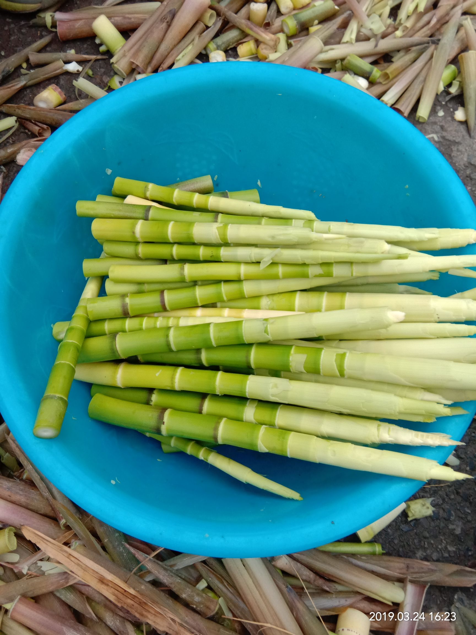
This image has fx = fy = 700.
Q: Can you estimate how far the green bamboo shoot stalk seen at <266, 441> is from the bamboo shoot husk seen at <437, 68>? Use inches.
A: 18.9 inches
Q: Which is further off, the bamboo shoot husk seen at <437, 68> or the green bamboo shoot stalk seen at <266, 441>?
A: the bamboo shoot husk
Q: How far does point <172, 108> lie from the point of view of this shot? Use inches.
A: 24.1 inches
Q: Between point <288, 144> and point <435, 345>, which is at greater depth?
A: point <288, 144>
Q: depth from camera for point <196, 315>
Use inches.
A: 22.5 inches
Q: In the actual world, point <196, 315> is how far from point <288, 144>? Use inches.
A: 7.5 inches
